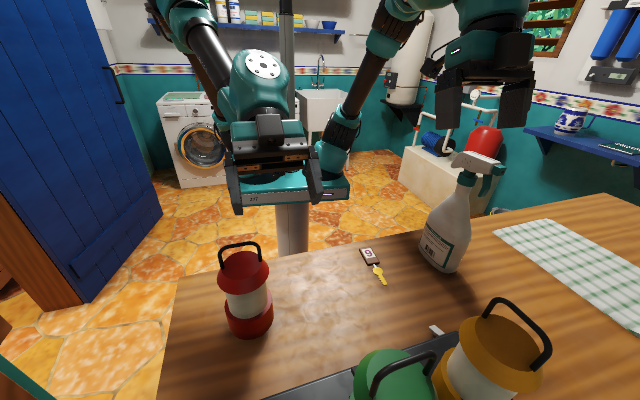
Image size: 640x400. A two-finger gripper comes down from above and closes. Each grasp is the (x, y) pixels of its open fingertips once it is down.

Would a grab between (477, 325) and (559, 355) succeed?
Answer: Yes

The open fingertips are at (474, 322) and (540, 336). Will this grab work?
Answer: Yes

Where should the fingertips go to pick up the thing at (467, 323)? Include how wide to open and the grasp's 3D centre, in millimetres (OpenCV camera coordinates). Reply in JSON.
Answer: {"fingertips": [[471, 303], [561, 374]], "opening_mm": 84, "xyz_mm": [195, 138, 254]}

